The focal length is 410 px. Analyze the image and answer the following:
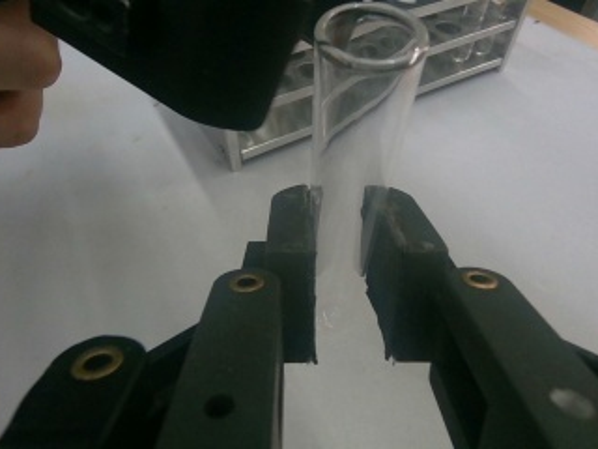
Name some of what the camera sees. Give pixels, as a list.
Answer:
- clear glass test tube (361,141)

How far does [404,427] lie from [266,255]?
122 mm

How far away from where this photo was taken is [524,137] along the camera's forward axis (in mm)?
277

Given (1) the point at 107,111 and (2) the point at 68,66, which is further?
(2) the point at 68,66

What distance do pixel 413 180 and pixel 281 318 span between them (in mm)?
204

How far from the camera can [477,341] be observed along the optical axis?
60 mm

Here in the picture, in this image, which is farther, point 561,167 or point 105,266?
point 561,167

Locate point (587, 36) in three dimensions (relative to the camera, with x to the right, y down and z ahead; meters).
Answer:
(0.302, -0.196, 0.413)

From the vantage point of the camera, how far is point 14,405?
0.168 metres

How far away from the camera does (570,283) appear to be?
0.203 metres

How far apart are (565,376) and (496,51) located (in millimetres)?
331

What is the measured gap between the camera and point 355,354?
18.1 cm

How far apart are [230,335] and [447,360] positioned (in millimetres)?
42

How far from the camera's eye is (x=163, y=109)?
0.974 feet

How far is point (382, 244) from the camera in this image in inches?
3.38

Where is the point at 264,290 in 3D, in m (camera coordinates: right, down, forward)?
(-0.006, 0.011, 0.070)

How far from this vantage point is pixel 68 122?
0.288 m

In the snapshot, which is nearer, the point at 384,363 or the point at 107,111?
the point at 384,363
